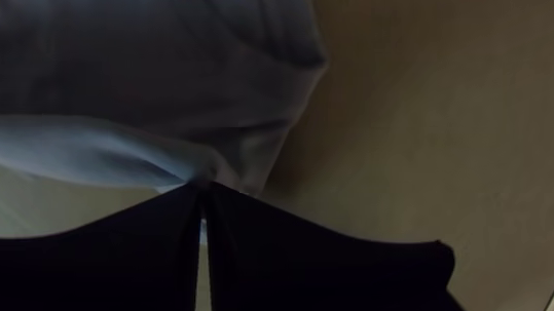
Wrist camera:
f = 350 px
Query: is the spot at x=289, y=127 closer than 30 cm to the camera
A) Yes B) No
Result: A) Yes
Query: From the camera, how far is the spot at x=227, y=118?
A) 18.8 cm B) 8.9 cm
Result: A) 18.8 cm
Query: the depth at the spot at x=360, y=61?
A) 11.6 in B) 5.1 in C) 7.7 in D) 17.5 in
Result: C) 7.7 in
